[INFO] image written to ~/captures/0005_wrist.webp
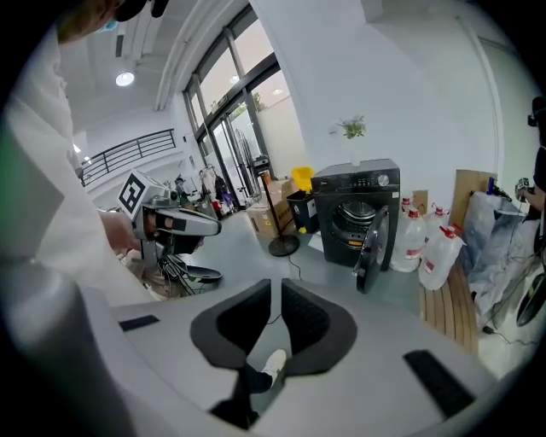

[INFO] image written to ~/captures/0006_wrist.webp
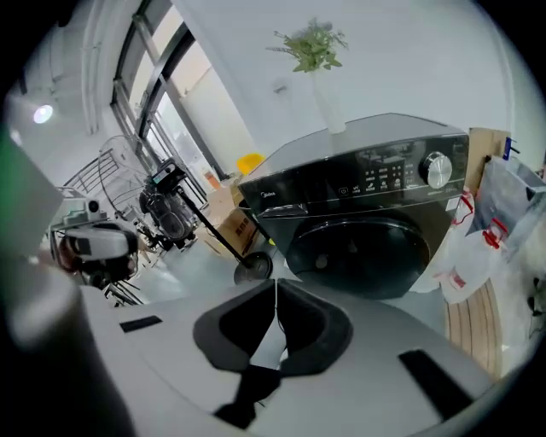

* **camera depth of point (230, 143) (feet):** 5
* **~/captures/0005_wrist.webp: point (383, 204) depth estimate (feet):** 2
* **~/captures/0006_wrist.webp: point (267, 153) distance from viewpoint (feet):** 3
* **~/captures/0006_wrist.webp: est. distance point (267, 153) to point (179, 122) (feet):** 5
